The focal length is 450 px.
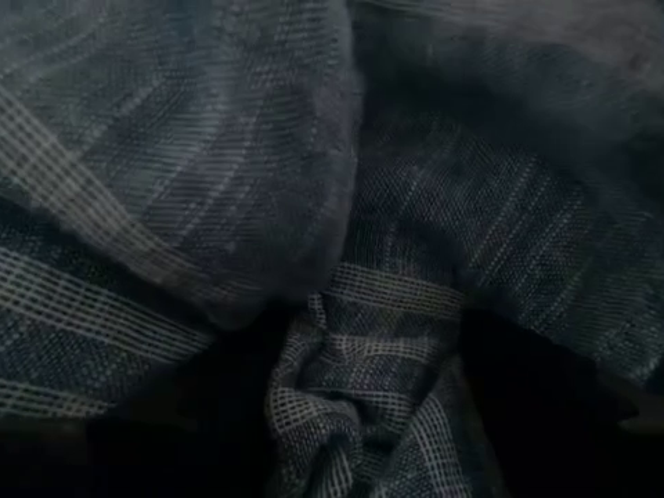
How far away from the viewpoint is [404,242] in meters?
0.099

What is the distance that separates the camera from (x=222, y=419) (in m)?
0.062

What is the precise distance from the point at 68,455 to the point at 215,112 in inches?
2.20

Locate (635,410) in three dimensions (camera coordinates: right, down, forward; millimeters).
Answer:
(41, 22, 59)

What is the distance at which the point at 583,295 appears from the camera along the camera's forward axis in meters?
0.092

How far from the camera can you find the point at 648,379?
0.279 feet

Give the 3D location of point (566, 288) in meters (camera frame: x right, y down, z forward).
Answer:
(0.049, 0.008, 0.092)

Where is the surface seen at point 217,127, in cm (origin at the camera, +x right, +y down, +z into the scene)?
(-1.9, -2.0, 7.5)

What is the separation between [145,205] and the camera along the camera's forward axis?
0.234 ft

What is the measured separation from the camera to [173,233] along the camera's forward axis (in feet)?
0.239

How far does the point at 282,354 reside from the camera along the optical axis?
3.56 inches

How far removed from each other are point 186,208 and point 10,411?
0.136 feet

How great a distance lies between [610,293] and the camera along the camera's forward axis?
90 millimetres

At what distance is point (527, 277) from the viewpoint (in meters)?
0.093
